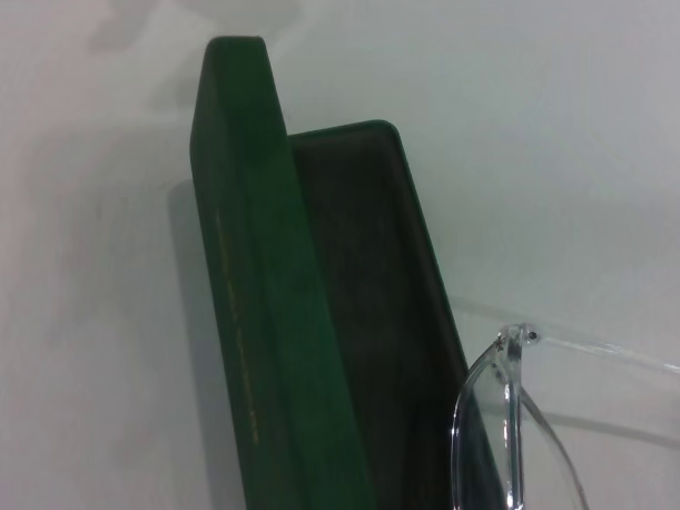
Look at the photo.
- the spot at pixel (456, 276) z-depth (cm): 25.5
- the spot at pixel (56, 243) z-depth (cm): 25.4
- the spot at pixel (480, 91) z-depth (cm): 28.7
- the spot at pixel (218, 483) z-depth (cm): 22.4
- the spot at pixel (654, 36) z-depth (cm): 30.2
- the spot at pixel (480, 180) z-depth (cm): 27.1
